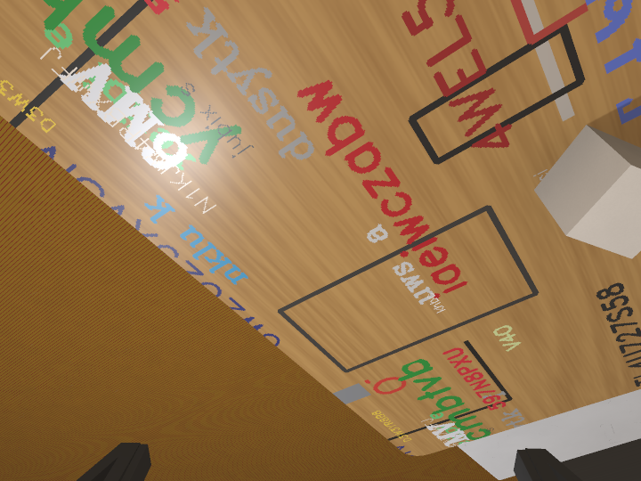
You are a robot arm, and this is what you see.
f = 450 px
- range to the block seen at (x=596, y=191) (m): 0.2
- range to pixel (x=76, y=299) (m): 1.6
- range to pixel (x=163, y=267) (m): 1.5
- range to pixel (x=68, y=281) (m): 1.5
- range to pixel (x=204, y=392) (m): 1.9
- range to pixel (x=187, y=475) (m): 2.4
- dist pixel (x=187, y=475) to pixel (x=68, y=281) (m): 1.5
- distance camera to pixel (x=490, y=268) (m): 0.3
